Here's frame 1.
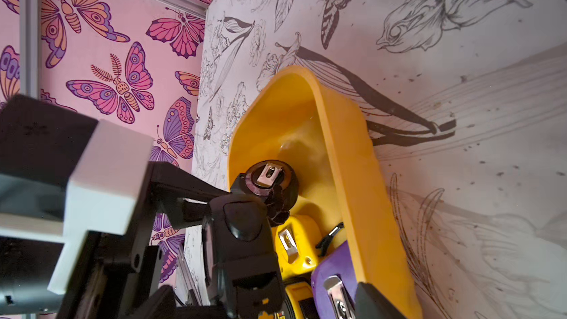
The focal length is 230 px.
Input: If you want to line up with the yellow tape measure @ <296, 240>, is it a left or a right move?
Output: Right
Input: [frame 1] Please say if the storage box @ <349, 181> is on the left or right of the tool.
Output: Right
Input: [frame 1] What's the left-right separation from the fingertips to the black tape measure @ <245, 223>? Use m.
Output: 0.012m to the left
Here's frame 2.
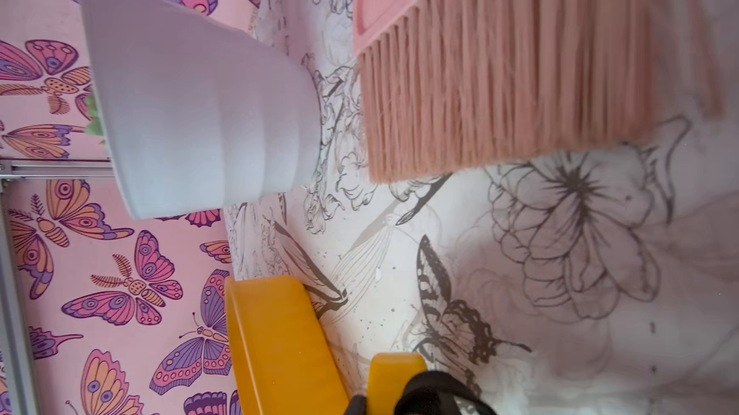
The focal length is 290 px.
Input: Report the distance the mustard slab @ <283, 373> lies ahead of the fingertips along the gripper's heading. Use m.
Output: 0.091m
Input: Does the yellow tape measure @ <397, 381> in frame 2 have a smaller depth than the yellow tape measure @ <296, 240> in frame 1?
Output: Yes
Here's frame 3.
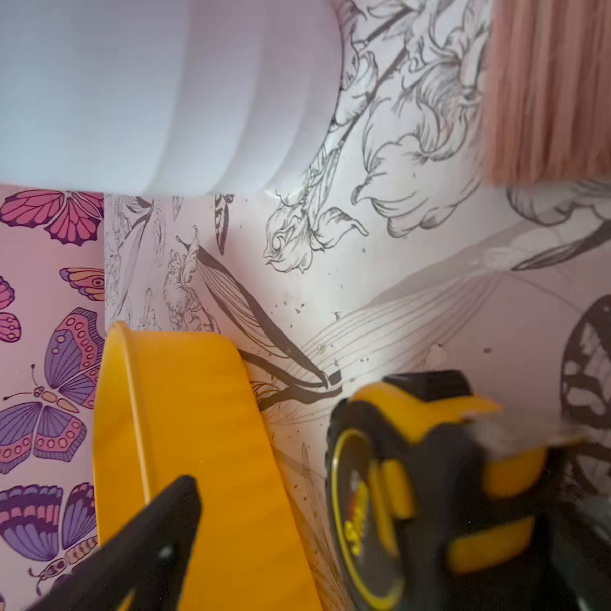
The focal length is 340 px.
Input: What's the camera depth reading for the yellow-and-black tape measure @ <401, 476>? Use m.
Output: 0.072m
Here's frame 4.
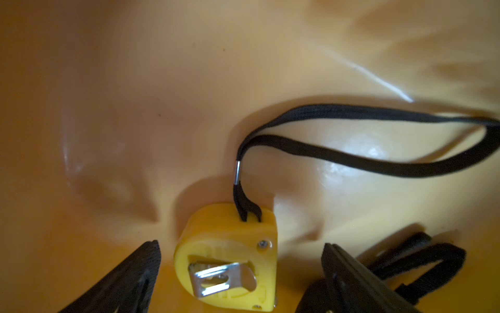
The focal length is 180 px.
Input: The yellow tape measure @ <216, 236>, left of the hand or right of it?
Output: Left
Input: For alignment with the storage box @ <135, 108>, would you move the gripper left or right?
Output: Left
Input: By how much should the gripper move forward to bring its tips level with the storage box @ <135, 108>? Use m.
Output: 0.017m
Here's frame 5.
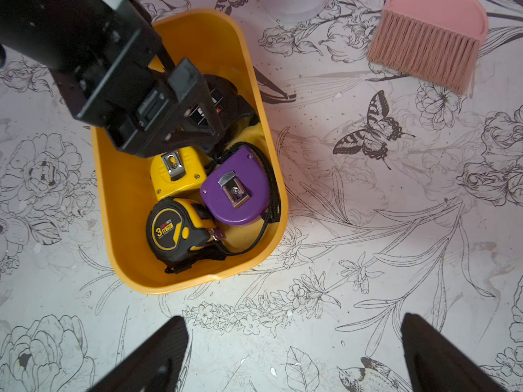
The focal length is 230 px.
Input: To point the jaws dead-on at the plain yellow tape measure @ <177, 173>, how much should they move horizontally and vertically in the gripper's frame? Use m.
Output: 0.128m to the left, 0.001m up
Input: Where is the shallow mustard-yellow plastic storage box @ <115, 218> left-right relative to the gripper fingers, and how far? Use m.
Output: 0.165m to the left
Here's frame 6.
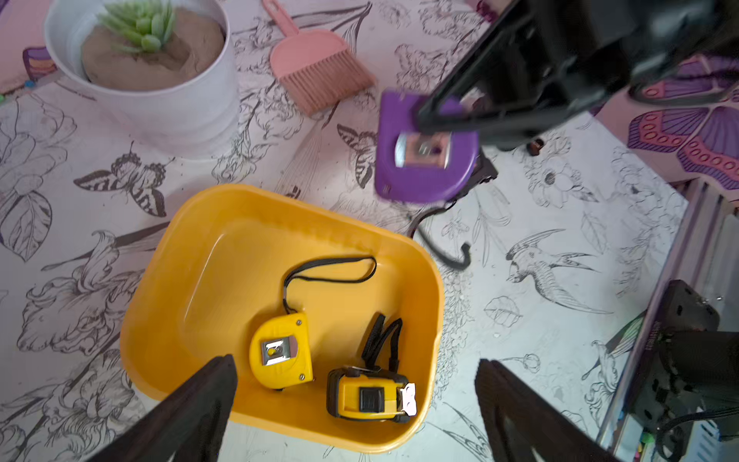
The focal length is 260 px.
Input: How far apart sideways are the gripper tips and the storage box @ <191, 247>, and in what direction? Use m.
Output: 0.156m to the left
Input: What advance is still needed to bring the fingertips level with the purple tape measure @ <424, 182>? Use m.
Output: 0.099m
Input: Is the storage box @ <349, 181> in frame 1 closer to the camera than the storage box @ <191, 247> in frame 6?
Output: Yes
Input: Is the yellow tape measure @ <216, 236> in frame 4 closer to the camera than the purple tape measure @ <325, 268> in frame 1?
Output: Yes
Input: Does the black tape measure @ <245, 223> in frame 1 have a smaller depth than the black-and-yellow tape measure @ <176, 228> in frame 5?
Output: Yes
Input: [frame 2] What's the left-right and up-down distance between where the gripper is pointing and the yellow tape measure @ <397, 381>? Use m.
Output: 0.002m to the left, 0.016m up
